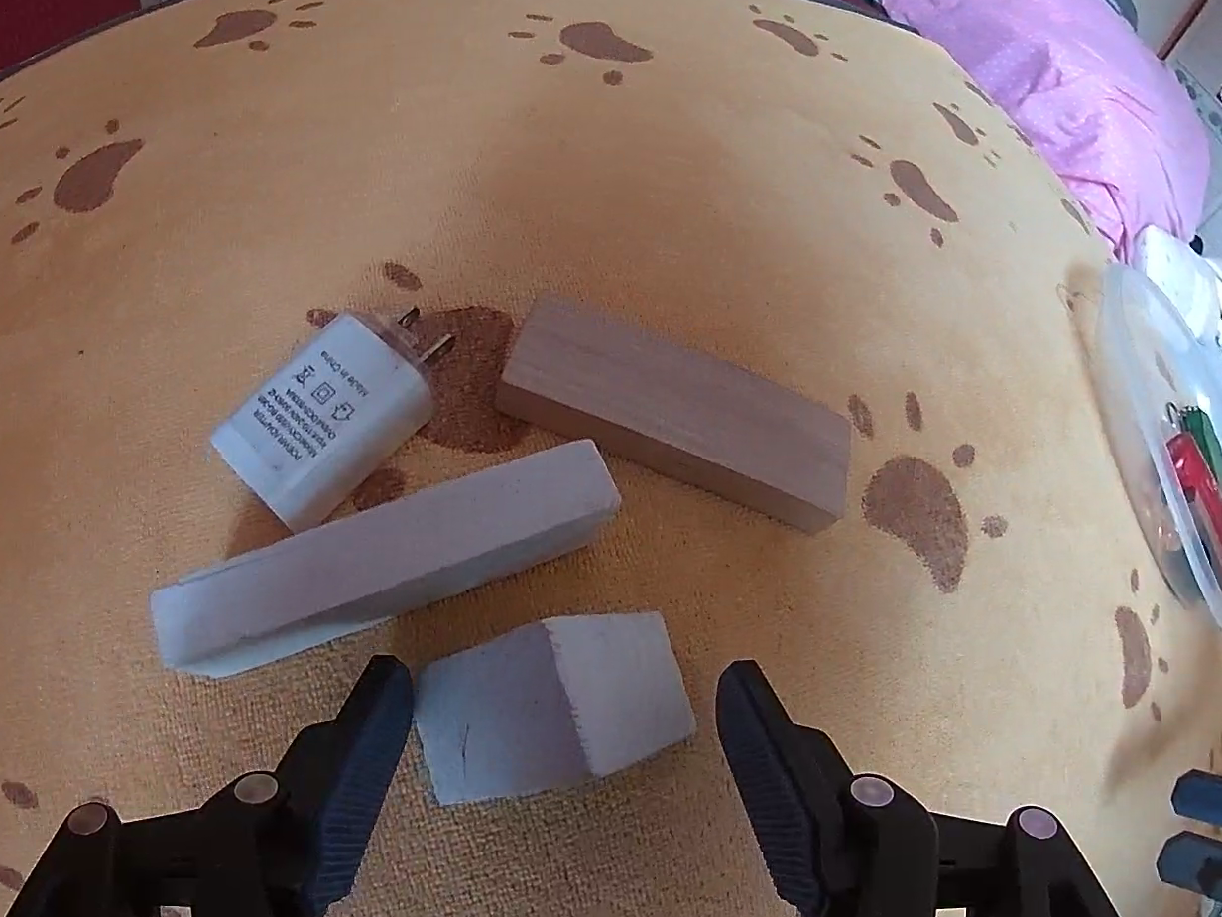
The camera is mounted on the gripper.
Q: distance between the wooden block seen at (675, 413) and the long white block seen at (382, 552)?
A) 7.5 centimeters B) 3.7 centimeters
A

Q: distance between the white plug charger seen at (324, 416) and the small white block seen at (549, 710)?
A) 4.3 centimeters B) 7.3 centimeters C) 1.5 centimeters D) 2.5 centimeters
B

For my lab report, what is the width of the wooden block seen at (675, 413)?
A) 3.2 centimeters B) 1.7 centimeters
A

